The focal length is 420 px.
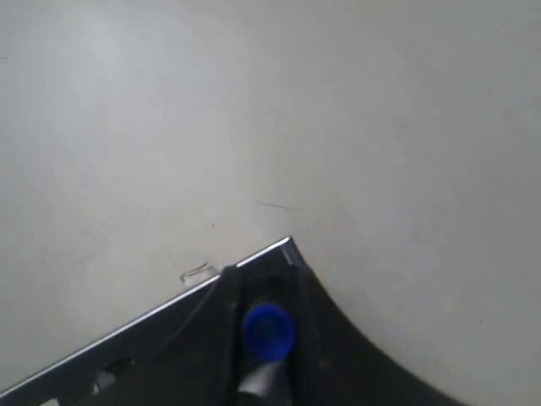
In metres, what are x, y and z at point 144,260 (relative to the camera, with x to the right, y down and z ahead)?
(-0.066, 0.040, 0.223)

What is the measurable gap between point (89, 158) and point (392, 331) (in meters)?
0.189

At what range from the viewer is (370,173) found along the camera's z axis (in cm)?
23.5

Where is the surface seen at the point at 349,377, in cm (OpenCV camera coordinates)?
(1.3, 3.1, 6.7)

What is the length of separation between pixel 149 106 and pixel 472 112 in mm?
189

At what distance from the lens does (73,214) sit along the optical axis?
0.229 m

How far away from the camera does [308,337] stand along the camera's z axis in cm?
8.2

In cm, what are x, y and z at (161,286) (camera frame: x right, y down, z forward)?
(-5.7, 5.3, 21.9)

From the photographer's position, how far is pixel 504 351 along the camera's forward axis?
211 mm

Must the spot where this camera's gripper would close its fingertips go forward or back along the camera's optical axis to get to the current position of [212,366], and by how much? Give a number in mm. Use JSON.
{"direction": "back", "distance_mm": 51}

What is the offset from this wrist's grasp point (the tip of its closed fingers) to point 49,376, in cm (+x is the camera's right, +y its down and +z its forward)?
(-6.6, 2.6, 0.7)

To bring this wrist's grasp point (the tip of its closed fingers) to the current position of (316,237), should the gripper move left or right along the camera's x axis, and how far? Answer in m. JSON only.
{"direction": "right", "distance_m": 0.026}

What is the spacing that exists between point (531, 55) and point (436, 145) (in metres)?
0.086

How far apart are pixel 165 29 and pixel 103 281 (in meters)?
0.154

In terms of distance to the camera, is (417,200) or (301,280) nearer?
(301,280)

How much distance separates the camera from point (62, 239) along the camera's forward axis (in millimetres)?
226

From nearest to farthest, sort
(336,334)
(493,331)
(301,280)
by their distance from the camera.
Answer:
(336,334) → (301,280) → (493,331)

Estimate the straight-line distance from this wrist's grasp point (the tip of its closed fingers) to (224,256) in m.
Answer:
0.105

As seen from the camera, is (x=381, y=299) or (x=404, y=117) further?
(x=404, y=117)

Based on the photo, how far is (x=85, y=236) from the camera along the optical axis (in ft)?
0.742

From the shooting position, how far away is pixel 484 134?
0.792 ft

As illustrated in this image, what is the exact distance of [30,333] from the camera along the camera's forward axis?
21.3cm

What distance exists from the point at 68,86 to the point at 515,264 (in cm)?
26.9

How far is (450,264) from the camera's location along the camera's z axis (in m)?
0.222

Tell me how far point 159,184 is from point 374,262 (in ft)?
0.410

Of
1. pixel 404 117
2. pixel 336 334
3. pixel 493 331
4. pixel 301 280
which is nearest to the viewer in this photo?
pixel 336 334
